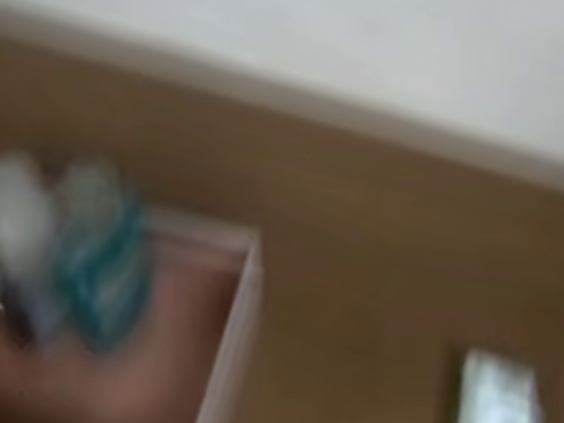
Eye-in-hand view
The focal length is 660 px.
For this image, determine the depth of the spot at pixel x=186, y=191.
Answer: 62.0 cm
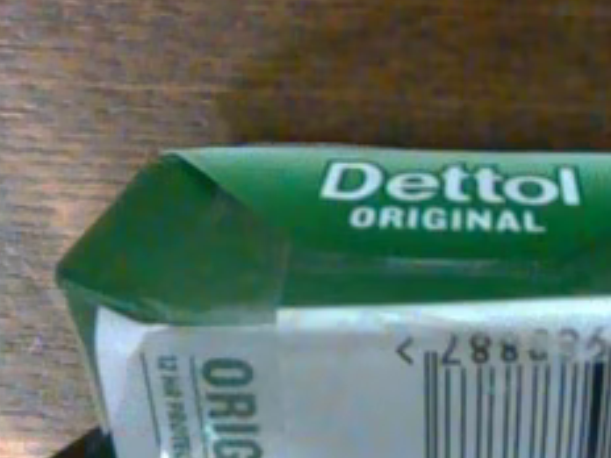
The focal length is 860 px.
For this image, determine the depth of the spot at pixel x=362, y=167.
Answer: 7.0 cm
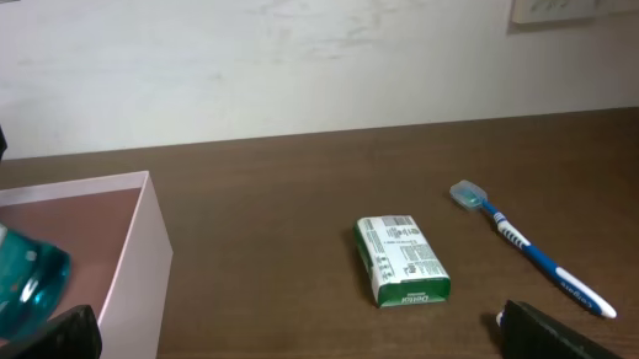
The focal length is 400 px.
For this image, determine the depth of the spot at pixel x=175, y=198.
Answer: 47.4 cm
